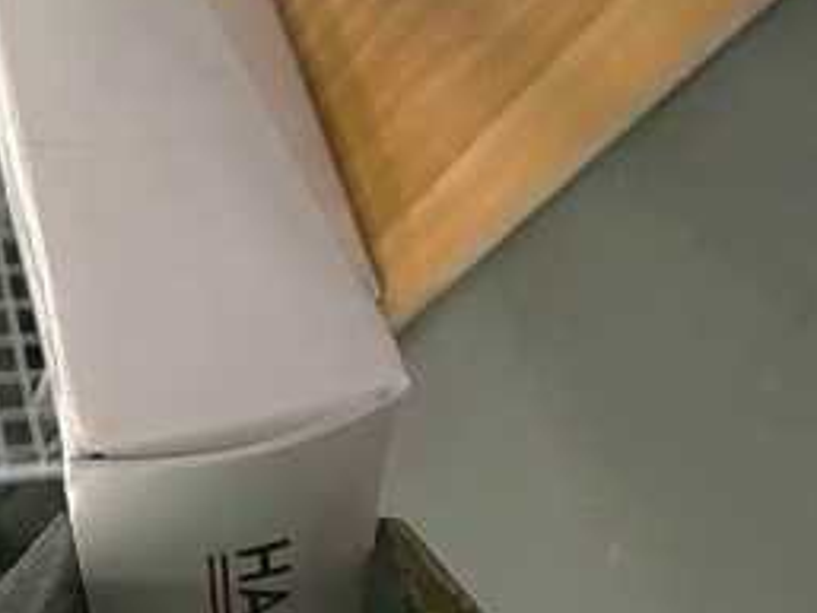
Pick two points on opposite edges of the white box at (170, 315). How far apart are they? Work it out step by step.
Actual size ≈ 3.4 cm
Edges: (49, 339), (371, 277)
Size in the image = sqrt((371 - 49)^2 + (339 - 277)^2) = 328 px
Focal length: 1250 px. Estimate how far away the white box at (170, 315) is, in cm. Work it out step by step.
Depth = focal length * actual size / size in the image = 1250 * 3.4 / 328 = 13.0 cm
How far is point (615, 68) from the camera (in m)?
0.241
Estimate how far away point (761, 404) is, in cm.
23.4
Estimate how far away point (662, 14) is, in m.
0.230
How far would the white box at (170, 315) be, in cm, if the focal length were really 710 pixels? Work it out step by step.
Depth = focal length * actual size / size in the image = 710 * 3.4 / 328 = 7.4 cm
